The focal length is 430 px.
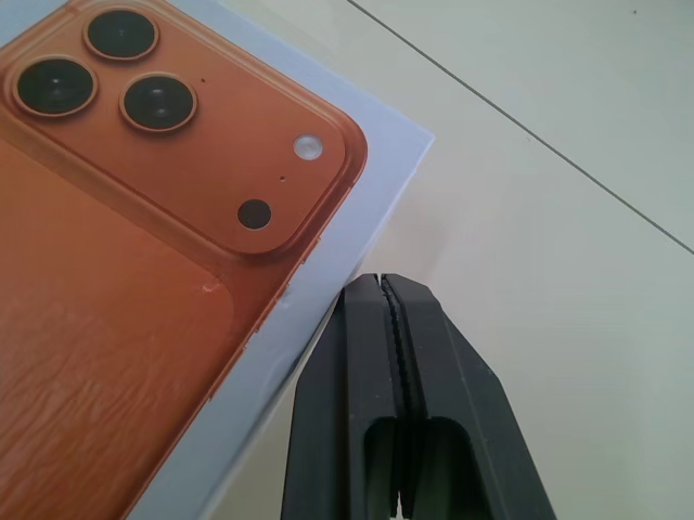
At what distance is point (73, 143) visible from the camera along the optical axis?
8.9 centimetres

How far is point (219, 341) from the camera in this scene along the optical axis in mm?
80

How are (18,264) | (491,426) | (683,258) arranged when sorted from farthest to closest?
(683,258) → (18,264) → (491,426)

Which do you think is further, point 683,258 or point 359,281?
point 683,258

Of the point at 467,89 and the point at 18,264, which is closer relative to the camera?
the point at 18,264

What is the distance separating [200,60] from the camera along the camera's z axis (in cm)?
10.2

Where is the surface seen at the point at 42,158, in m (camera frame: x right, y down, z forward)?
(-0.061, -0.021, 0.087)

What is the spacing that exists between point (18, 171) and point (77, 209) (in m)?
0.015

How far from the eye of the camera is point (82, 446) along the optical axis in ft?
0.232

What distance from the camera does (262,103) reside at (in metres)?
0.101

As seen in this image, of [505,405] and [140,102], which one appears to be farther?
[140,102]

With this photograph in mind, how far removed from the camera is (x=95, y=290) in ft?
0.264

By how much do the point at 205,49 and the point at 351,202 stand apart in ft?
0.173

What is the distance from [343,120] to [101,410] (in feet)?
0.258

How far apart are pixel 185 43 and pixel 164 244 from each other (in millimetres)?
52

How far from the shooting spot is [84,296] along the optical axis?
8.0 cm

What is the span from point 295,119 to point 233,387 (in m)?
0.061

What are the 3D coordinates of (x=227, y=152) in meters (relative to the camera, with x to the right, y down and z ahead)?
(-0.025, -0.024, 0.094)

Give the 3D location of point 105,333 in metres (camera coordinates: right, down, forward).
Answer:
(-0.043, 0.013, 0.078)

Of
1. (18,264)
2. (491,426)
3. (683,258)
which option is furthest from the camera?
(683,258)

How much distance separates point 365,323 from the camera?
0.248ft

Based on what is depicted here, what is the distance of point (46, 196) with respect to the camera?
3.34 inches

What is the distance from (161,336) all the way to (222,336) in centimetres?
1.1
